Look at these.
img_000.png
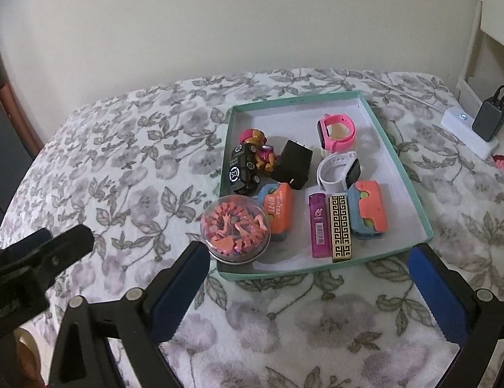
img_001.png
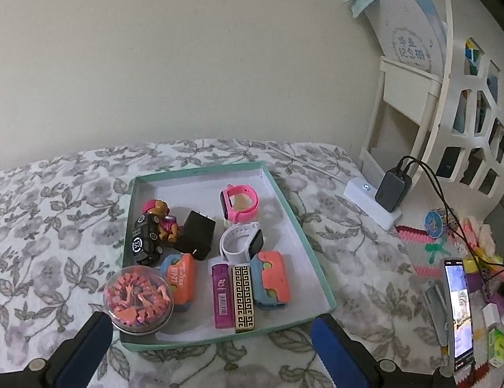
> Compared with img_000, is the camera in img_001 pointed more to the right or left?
Right.
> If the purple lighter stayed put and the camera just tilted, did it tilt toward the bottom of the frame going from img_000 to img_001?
No.
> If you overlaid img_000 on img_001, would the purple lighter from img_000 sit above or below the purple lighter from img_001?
Above.
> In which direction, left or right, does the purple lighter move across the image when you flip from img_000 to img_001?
Left.
